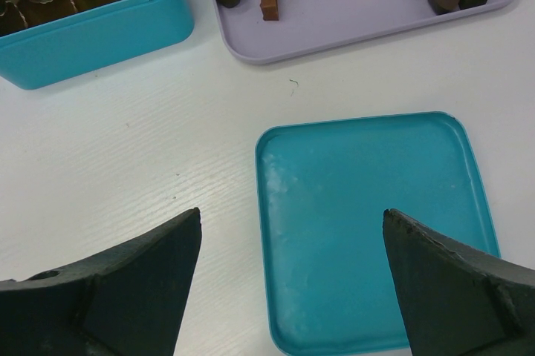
Question: lateral offset of the teal box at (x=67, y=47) from the end effector's fingertips. Use a full sentence.
Answer: To be in line with the teal box, the fingertips should slide 19.4 centimetres left.

Question: Tell me how much farther the gripper must advance to line up with the purple tray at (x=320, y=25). Use a full sentence.
Answer: Along where the gripper points, the separation between its tips and the purple tray is 23.6 centimetres.

Question: Report the distance the teal box lies ahead of the fingertips along the gripper's heading. Use a full sentence.
Answer: The forward distance from the fingertips along the tool axis to the teal box is 18.0 centimetres.

Question: Whether the purple tray is to the gripper's right. (Y/N)
Answer: Y.

